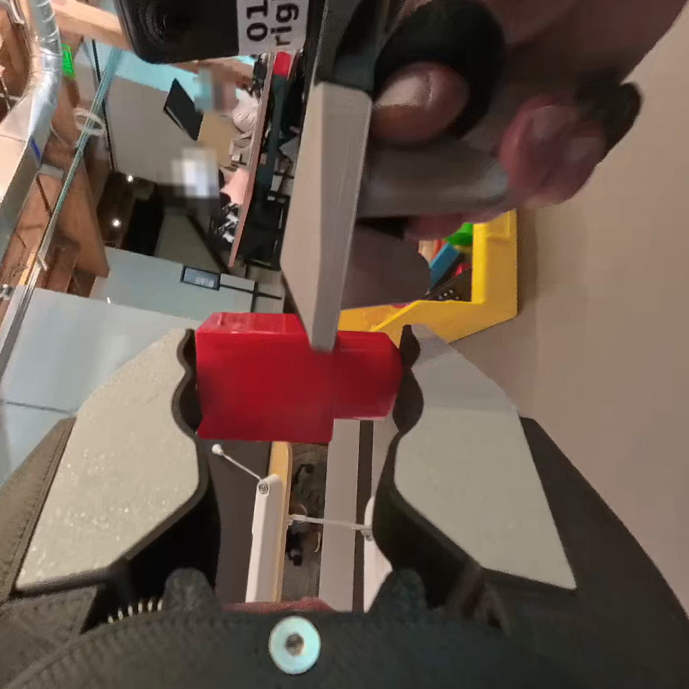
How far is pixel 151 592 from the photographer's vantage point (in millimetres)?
62

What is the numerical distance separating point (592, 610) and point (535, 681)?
0.054 ft

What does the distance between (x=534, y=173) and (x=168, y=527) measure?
0.536 ft

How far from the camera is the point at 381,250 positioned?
172 millimetres

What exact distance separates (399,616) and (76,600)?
0.044m

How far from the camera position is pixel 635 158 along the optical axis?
0.311m

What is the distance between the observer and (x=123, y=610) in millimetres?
58

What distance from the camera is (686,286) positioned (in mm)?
262

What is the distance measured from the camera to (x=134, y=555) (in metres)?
0.058

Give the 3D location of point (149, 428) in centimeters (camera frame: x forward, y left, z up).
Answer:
(8.0, 4.1, -1.8)

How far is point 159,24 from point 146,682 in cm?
20.8

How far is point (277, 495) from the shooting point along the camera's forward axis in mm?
388

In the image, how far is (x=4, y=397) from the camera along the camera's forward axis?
3.850 meters

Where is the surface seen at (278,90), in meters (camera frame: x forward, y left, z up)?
(2.654, 0.450, 1.606)

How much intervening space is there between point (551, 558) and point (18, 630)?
76 millimetres

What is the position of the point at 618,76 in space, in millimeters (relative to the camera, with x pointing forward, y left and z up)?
(163, -95, 94)

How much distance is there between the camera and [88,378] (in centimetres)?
424.5
